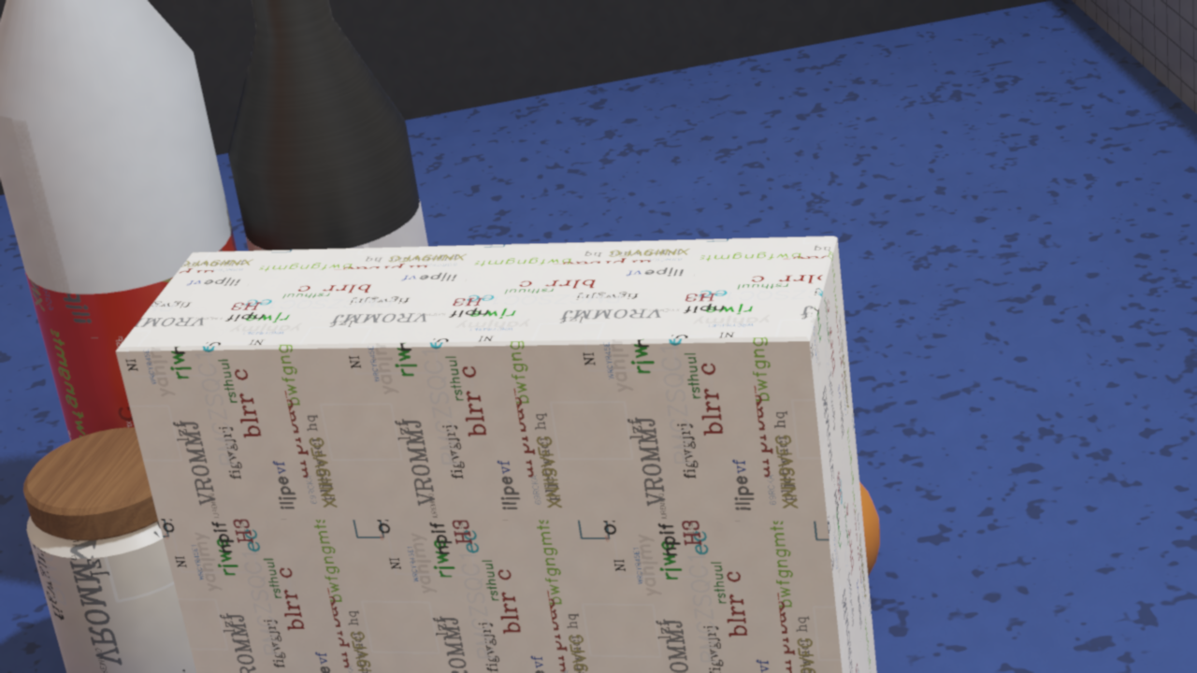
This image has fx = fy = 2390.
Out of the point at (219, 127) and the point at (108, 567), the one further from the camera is the point at (219, 127).
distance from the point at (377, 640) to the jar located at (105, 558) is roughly 0.330 m
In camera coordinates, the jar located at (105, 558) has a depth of 0.937 m.
